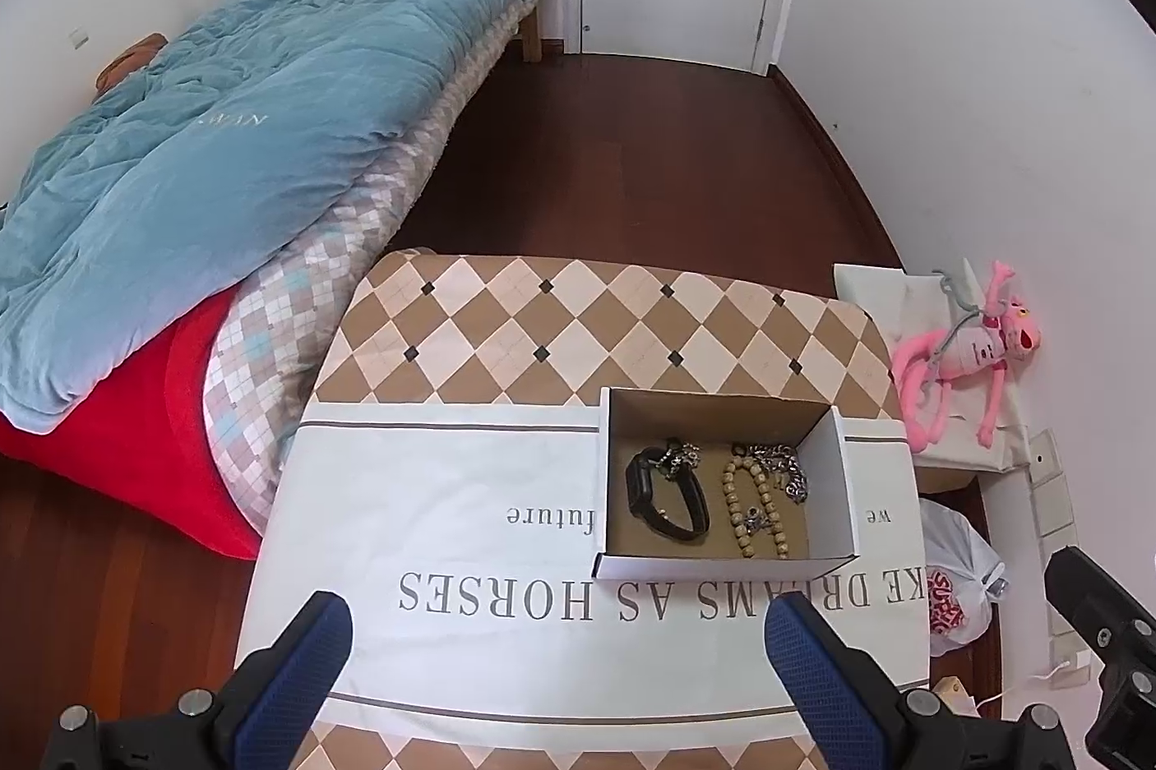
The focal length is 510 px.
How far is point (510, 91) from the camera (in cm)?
156.2
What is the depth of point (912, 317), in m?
0.778
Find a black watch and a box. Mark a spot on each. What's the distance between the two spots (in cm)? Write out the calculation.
Black watch: pixel (672, 463), depth ≈ 37.3 cm
Box: pixel (635, 418), depth ≈ 37.7 cm
Offset in the image plane ≈ 4.3 cm
Depth offset = 37.7 - 37.3 = 0.4 cm
Total distance = √(offset in the image plane² + depth offset²) = √(4.3² + 0.4²) = 4.3 cm
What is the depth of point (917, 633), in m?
0.323
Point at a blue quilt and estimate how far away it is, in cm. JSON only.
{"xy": [252, 122], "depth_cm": 39.6}
